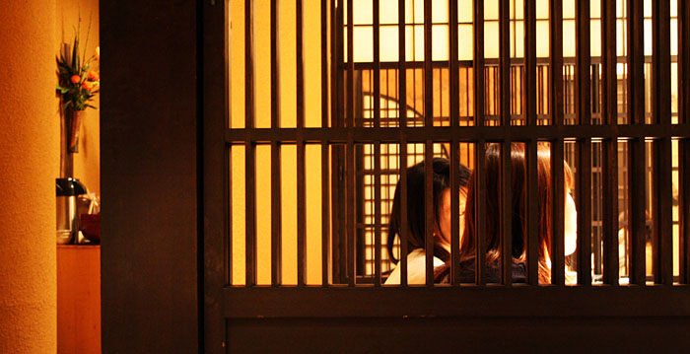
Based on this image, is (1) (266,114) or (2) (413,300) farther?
(1) (266,114)

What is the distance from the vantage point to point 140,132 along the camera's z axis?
739 millimetres

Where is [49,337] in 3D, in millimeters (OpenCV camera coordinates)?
(-786, 428, 1611)

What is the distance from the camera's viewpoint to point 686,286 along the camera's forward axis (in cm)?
75

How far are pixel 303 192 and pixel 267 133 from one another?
0.09m

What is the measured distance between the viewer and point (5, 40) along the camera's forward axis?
136cm

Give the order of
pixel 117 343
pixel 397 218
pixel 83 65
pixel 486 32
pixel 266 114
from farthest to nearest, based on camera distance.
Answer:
1. pixel 83 65
2. pixel 486 32
3. pixel 266 114
4. pixel 397 218
5. pixel 117 343

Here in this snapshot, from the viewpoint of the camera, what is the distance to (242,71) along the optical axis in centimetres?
182

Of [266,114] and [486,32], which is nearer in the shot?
[266,114]

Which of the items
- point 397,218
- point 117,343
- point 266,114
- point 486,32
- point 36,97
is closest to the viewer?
point 117,343

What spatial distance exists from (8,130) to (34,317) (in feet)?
1.60

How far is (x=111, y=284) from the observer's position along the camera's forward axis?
29.3 inches

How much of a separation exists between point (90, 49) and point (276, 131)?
12.2ft

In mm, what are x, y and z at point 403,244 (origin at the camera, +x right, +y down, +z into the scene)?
(73, 83, 750)

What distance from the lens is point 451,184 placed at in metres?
0.75

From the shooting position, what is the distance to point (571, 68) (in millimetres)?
2953

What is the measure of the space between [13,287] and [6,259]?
71mm

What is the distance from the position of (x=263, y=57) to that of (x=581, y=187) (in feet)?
5.86

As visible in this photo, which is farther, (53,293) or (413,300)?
(53,293)

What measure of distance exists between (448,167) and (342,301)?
37.2 inches

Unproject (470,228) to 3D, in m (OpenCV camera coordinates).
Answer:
(0.22, 0.09, 1.07)

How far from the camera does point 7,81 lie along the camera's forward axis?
4.38ft

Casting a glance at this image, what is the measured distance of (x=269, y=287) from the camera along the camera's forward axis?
752 mm
